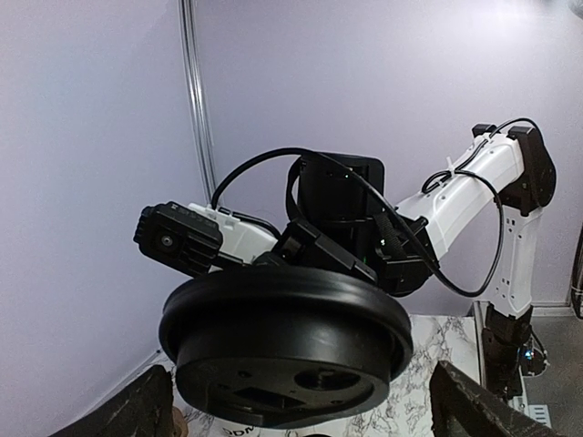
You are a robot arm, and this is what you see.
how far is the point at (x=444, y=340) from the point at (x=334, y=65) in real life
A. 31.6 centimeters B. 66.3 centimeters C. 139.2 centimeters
B.
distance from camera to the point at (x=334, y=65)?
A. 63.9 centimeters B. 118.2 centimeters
A.
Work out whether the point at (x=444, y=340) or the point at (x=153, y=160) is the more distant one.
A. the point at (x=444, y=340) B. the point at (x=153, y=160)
B.
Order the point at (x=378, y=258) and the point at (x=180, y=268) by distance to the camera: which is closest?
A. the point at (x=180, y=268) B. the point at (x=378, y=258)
A.
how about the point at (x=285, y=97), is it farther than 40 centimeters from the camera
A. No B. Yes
B.
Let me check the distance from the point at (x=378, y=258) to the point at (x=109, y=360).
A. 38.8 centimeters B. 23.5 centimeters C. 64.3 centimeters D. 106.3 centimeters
C.
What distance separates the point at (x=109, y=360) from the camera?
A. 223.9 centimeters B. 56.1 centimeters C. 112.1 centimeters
B.
